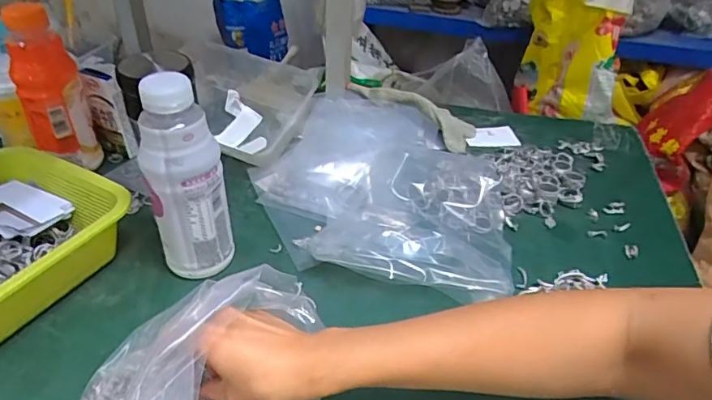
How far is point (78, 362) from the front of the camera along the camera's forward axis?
421mm

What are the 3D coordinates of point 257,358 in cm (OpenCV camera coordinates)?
(-6.5, 10.5, 33.3)

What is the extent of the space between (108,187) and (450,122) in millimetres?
451

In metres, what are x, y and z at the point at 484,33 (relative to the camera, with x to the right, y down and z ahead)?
(0.454, -0.588, 1.785)

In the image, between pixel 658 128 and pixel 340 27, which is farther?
pixel 658 128

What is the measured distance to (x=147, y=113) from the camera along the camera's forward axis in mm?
408

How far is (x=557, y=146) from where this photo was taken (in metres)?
0.70

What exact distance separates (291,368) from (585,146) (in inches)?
21.88

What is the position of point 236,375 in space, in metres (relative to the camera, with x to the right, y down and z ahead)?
(-0.078, 0.115, 0.331)

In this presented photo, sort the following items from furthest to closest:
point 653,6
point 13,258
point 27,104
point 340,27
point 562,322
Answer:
point 653,6
point 340,27
point 27,104
point 13,258
point 562,322

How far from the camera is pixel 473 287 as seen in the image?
49.3cm

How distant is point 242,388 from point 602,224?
0.44 meters

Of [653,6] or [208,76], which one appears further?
[653,6]

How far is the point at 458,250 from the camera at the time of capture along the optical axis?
0.46 meters

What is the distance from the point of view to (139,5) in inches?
29.54

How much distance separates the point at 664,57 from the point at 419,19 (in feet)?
2.67

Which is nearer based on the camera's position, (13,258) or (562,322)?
(562,322)

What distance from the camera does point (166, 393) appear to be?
29.2cm

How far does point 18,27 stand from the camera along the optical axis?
1.737 feet

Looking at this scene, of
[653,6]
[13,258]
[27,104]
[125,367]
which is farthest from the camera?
[653,6]

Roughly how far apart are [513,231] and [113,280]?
0.42 meters

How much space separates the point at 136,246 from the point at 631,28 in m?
1.51

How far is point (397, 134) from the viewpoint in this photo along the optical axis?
661 mm
